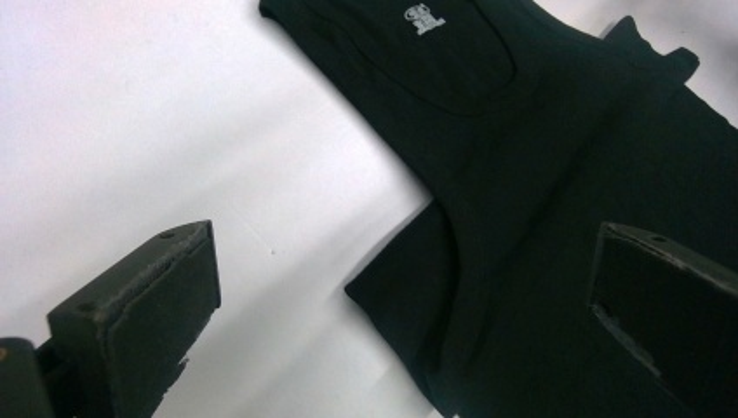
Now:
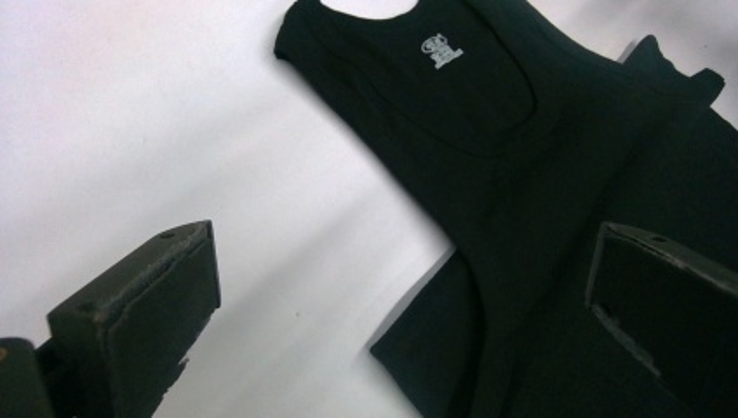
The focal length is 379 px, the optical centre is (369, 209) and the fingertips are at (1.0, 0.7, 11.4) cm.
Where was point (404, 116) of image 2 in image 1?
[385, 74]
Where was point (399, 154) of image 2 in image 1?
[378, 107]
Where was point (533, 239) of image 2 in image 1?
[509, 192]
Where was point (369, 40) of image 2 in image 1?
[354, 5]
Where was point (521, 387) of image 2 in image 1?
[495, 328]
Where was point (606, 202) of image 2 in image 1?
[582, 162]
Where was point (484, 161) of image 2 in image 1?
[463, 119]
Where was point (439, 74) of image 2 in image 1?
[421, 39]
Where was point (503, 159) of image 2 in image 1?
[482, 118]
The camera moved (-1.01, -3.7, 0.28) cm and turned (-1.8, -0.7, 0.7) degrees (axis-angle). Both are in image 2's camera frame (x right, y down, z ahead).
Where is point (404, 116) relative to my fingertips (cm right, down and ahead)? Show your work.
In image 1: (385, 74)
Lens distortion: small
With the camera's turn undone = (385, 74) rotated by (1.8, 0.7, -0.7) degrees = (388, 60)
Parallax in y = 60 - 116 = -56 px
Pixels from centre = 60 - 209 = -149 px
Depth = (focal length × move down - pixels from centre × move ahead) / parallax = (379 × (-3.7) - (-149) × 0.28) / (-56) = (-1402.3 - (-41.72)) / (-56) = -1360.58 / (-56) = 24.3 cm
Right of the camera = (x - centre x) × depth / focal length = (404 - 369) × 24.3 / 379 = 2.2 cm
Down from the camera = (y - centre y) × depth / focal length = (116 - 209) × 24.3 / 379 = -6.0 cm
From the fingertips = (right, down, depth) - fingertips = (2.2, -6.0, 24.3) - (1.0, 0.7, 11.4) = (1.2, -6.7, 12.9) cm
If I closed now, would that point be between the fingertips? no
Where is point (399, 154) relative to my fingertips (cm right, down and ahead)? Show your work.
In image 1: (378, 107)
Lens distortion: small
With the camera's turn undone = (378, 107) rotated by (1.8, 0.7, -0.7) degrees = (381, 94)
Parallax in y = 94 - 154 = -60 px
Pixels from centre = 94 - 209 = -115 px
Depth = (focal length × move down - pixels from centre × move ahead) / parallax = (379 × (-3.7) - (-115) × 0.28) / (-60) = (-1402.3 - (-32.2)) / (-60) = -1370.1 / (-60) = 22.8 cm
Right of the camera = (x - centre x) × depth / focal length = (399 - 369) × 22.8 / 379 = 1.8 cm
Down from the camera = (y - centre y) × depth / focal length = (154 - 209) × 22.8 / 379 = -3.3 cm
From the fingertips = (right, down, depth) - fingertips = (1.8, -3.3, 22.8) - (1.0, 0.7, 11.4) = (0.8, -4.0, 11.4) cm
If I closed now, would that point be between the fingertips? no
